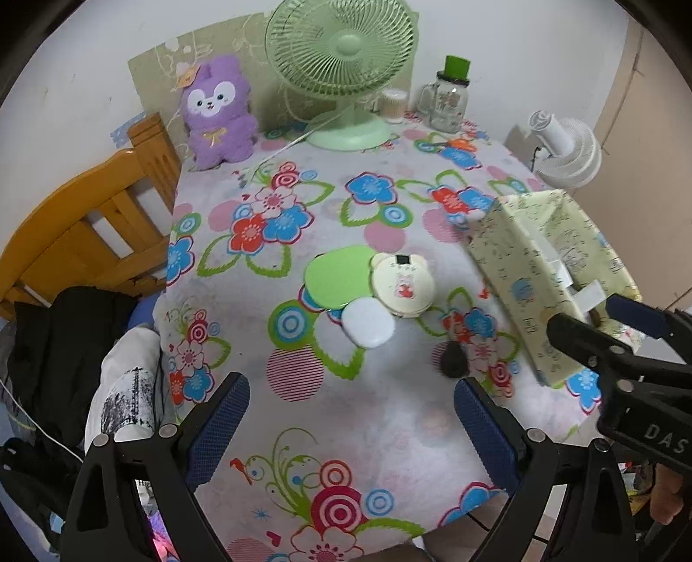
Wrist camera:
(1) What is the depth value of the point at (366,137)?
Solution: 459 millimeters
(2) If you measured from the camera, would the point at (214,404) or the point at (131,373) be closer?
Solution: the point at (214,404)
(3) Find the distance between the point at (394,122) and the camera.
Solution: 529 millimeters
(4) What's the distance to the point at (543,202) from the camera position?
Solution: 270 millimeters
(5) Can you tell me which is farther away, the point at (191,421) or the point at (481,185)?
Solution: the point at (481,185)
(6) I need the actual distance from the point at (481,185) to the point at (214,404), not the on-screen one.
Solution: 487 millimeters
